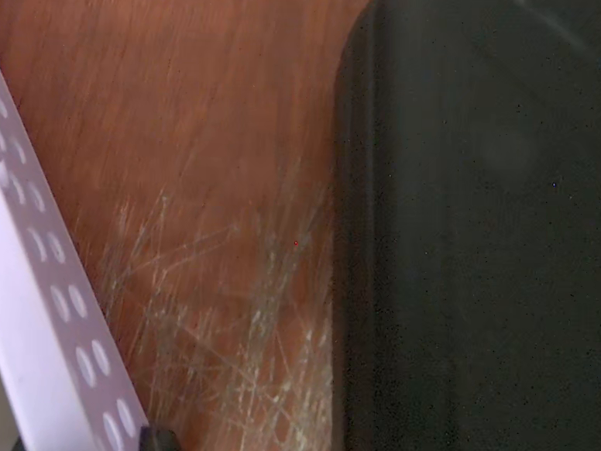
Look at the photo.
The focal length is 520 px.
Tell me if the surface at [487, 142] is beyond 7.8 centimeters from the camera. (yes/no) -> yes
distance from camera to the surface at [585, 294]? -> 9.8 centimeters
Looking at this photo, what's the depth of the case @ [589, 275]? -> 9.9 centimeters
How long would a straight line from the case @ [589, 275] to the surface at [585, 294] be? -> 0.3 centimeters
